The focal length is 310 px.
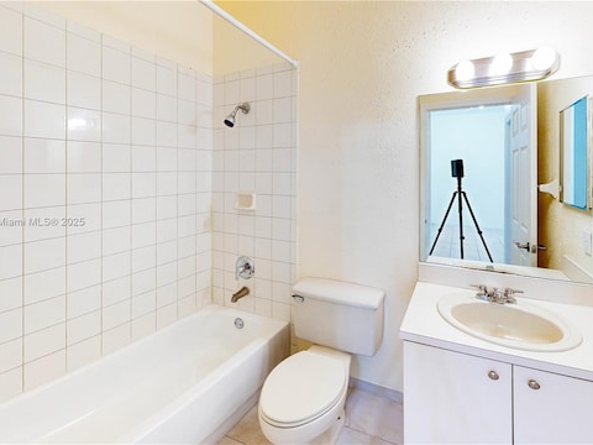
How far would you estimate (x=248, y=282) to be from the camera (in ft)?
7.30

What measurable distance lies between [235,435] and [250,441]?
0.31ft

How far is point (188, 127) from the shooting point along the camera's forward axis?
7.13 feet

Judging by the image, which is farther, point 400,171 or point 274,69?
point 274,69

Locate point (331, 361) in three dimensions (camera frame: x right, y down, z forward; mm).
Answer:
(191, 727, 1602)

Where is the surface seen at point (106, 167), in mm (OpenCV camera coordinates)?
(-1014, -298, 1757)

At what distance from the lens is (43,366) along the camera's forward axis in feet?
5.13

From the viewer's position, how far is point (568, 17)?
1.24m

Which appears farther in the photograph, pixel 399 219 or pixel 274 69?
pixel 274 69

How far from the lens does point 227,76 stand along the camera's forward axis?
7.35 ft

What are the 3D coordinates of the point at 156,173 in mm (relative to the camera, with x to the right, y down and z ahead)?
(-861, -304, 1996)

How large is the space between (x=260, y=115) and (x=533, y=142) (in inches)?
61.7

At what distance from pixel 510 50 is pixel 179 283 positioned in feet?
7.61

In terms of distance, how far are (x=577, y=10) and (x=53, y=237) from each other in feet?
8.46

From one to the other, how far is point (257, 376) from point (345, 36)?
203 cm

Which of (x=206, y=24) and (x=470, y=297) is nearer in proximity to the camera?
(x=470, y=297)

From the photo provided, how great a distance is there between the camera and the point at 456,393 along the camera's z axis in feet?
3.42

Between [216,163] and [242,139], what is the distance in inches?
11.7

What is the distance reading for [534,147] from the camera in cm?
133

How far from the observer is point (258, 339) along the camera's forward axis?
1.88m

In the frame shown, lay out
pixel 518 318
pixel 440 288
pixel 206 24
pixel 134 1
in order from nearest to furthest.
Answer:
pixel 518 318 < pixel 440 288 < pixel 134 1 < pixel 206 24

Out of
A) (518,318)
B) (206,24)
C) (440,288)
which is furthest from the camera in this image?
(206,24)

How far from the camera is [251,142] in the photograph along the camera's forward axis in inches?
84.4
